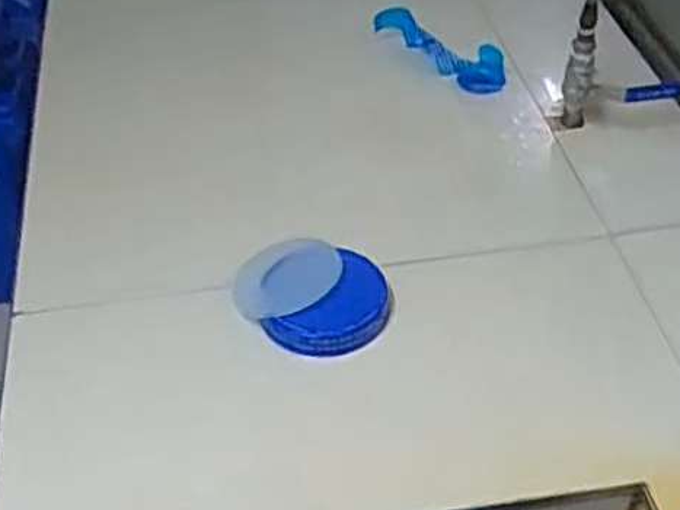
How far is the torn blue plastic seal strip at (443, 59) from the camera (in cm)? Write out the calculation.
Opposite edges: (372, 23), (506, 79)
Physical span ≈ 18.0 cm
Span in pixels = √((506 - 372)² + (79 - 23)²) = 145 px
Focal length ≈ 880 px
Depth = focal length × physical span / span in pixels = 880 × 18.0 / 145 = 109.2 cm
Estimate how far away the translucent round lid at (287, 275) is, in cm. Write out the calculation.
Opposite edges: (233, 300), (341, 256)
Physical span ≈ 10.9 cm
Span in pixels = √((341 - 233)² + (300 - 256)²) = 117 px
Depth = focal length × physical span / span in pixels = 880 × 10.9 / 117 = 82.0 cm
